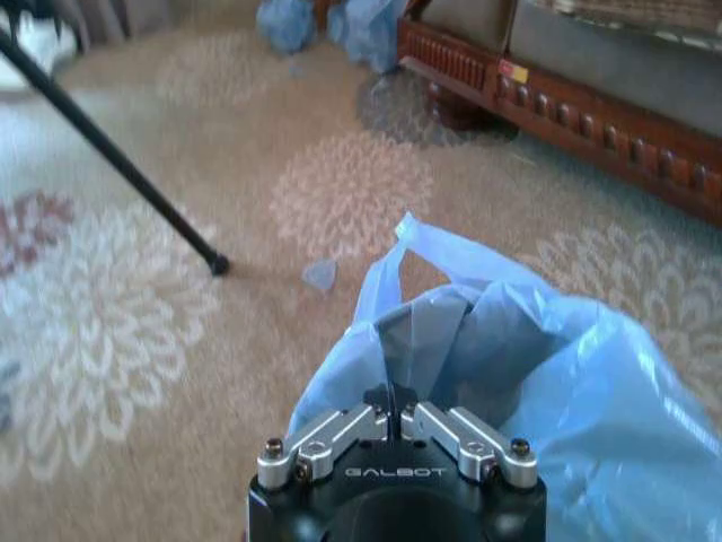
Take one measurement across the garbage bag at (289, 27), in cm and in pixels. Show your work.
Real span ~ 18.0 cm
Edges: (257, 27), (315, 27)
Apparent span = 315 - 257 = 58 px
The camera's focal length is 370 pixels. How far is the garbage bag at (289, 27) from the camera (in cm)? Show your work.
Depth = focal length * real span / apparent span = 370 * 18.0 / 58 = 114.8 cm
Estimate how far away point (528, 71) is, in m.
0.641
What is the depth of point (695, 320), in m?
0.535
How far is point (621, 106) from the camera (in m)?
0.556
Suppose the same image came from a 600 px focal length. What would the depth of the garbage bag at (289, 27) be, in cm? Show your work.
Depth = focal length * real span / apparent span = 600 * 18.0 / 58 = 186.2 cm
